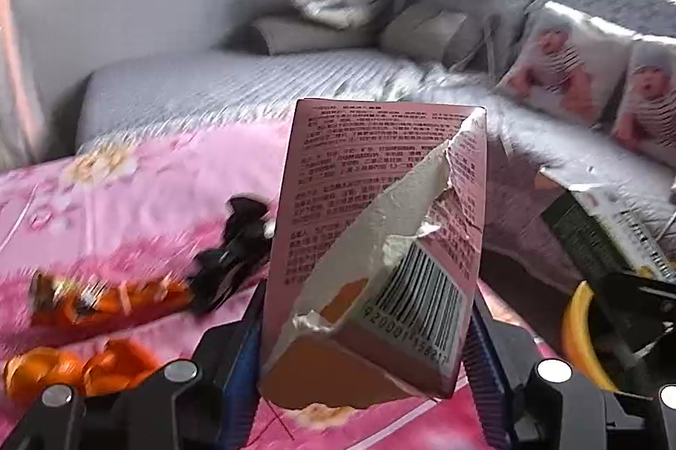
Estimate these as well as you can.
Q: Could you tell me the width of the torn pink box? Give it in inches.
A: The torn pink box has a width of 1.9 inches.
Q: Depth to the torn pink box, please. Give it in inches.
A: The scene depth at the torn pink box is 3.6 inches.
